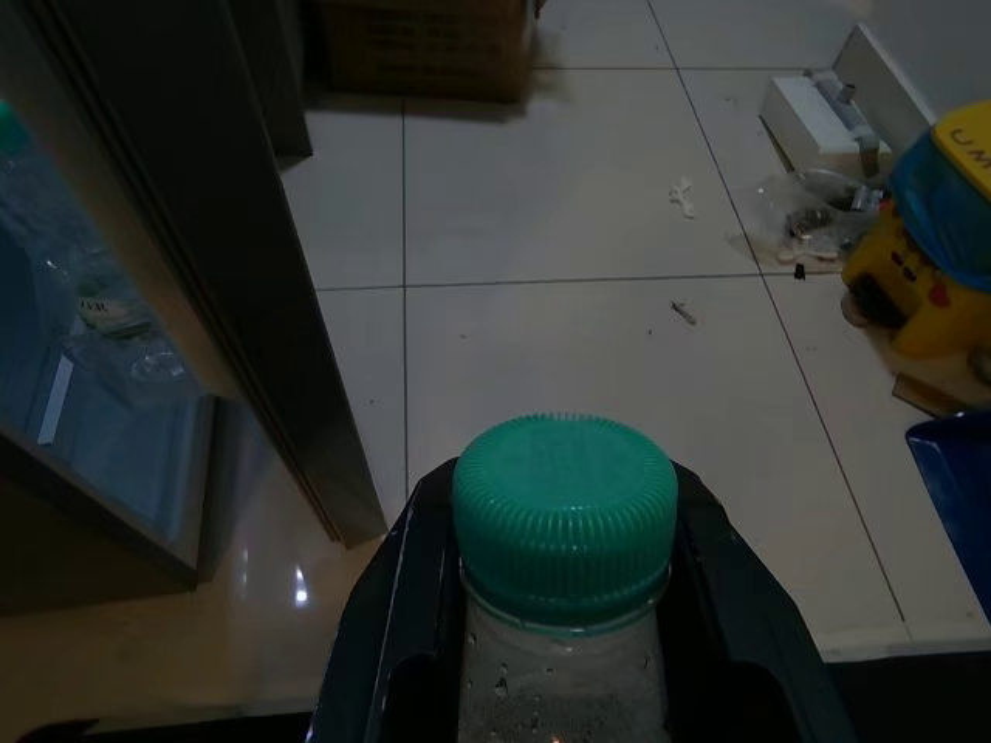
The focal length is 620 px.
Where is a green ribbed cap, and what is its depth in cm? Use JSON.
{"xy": [565, 499], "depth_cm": 6.4}
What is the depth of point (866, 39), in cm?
102.6
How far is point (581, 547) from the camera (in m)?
0.06
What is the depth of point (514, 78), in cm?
98.9
